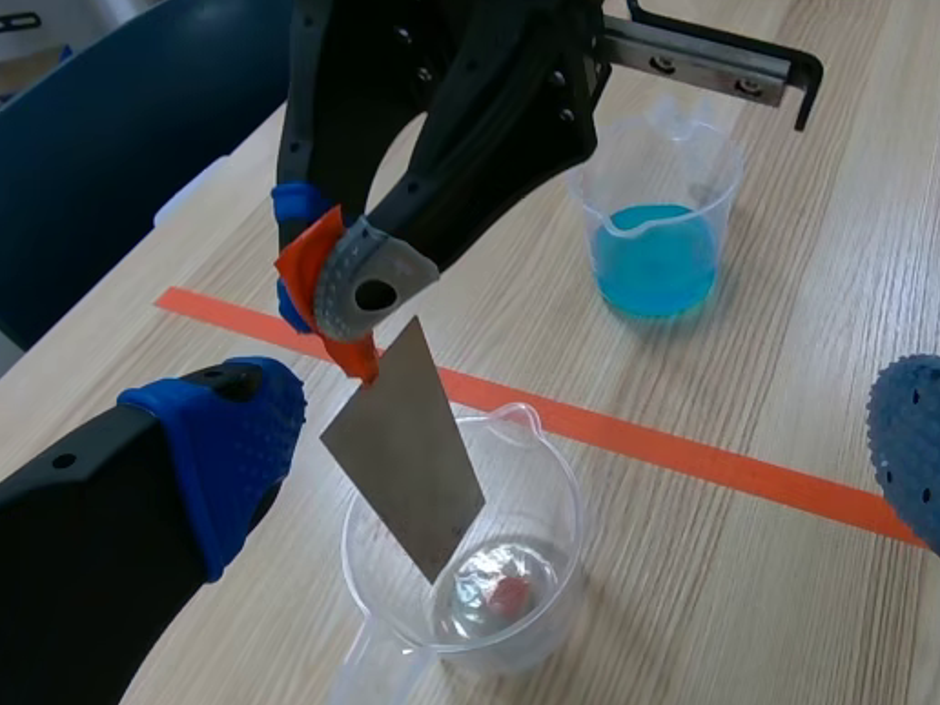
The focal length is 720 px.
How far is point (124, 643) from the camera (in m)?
0.081
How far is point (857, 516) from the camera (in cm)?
33.5
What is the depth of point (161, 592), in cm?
8.6
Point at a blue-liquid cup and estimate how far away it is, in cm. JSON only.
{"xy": [656, 190], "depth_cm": 44.9}
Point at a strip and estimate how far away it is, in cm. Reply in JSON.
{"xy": [822, 498], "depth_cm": 34.3}
